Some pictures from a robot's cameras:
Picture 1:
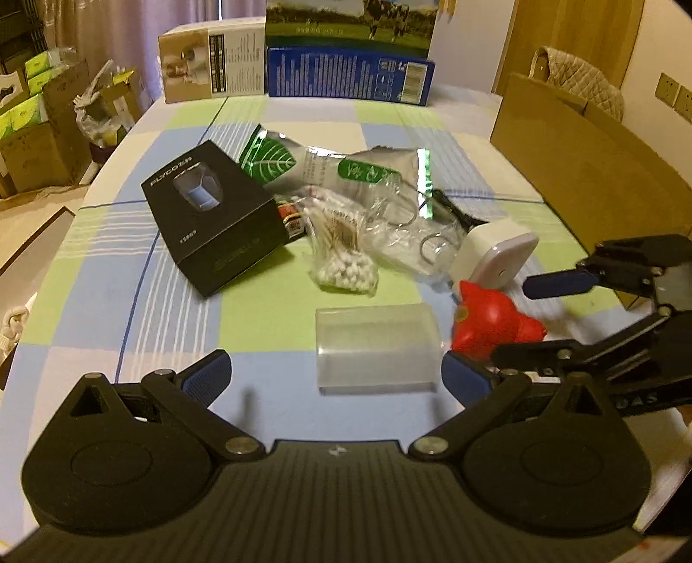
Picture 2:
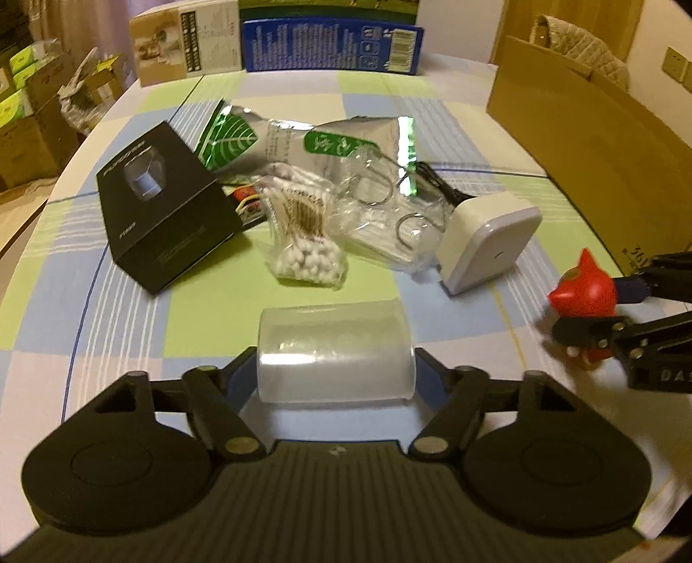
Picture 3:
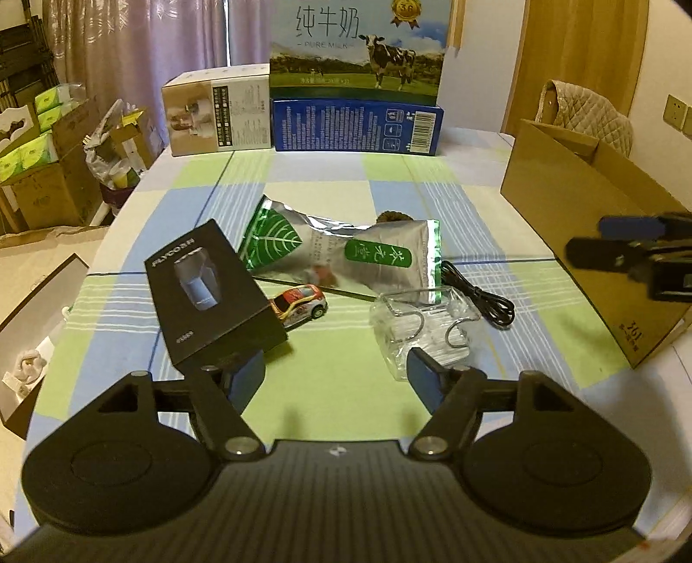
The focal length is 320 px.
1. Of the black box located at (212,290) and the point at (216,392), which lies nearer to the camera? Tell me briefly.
The point at (216,392) is in front.
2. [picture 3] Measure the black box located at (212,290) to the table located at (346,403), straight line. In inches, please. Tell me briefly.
Approximately 4.9 inches.
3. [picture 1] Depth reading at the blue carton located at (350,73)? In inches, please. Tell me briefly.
It's about 18.0 inches away.
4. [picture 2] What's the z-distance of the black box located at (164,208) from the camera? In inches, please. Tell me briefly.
I'd estimate 6.5 inches.
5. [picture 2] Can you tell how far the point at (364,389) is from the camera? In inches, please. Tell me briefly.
Around 5.3 inches.
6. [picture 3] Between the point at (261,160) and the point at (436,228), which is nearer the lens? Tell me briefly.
The point at (436,228) is nearer.
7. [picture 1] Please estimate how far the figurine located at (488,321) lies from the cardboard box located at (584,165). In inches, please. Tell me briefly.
Estimated: 10.2 inches.
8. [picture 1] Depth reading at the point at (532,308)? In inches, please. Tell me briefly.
Close to 9.4 inches.
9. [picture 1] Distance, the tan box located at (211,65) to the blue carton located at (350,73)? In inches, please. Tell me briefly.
Approximately 9.1 inches.
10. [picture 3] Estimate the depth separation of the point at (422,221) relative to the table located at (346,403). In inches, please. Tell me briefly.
About 3.4 inches further away.
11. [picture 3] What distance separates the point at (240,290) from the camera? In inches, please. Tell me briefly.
The point at (240,290) sits about 8.5 inches away.
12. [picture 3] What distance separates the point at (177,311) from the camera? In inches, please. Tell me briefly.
About 8.3 inches.
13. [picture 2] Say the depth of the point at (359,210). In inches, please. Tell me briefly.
Roughly 8.5 inches.
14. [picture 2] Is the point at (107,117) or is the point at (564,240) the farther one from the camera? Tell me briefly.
That would be the point at (107,117).
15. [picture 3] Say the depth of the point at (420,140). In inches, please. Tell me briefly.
It's 19.9 inches away.
